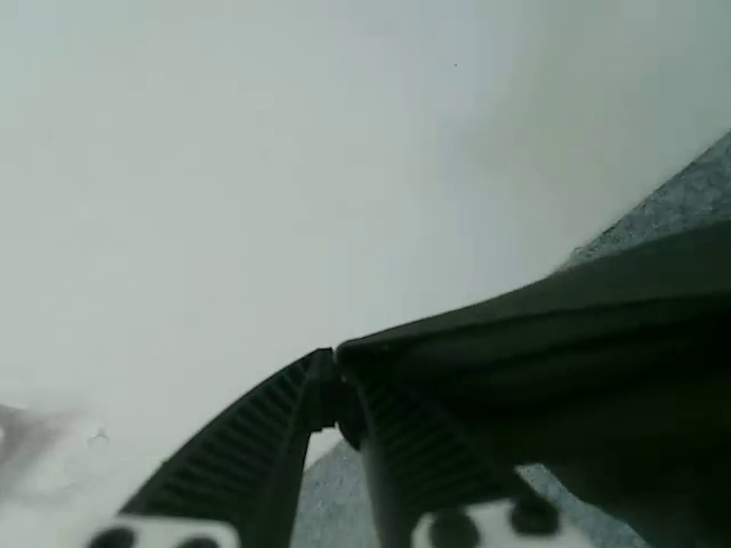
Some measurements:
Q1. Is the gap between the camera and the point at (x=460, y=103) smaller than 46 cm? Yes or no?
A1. Yes.

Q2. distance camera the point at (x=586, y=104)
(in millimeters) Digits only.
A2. 359

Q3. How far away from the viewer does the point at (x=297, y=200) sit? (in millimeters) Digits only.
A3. 344

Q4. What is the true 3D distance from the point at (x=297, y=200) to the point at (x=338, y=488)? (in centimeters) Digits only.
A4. 27.2

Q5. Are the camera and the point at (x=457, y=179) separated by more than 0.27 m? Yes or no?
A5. Yes.

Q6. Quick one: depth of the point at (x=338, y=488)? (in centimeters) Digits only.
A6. 46.6

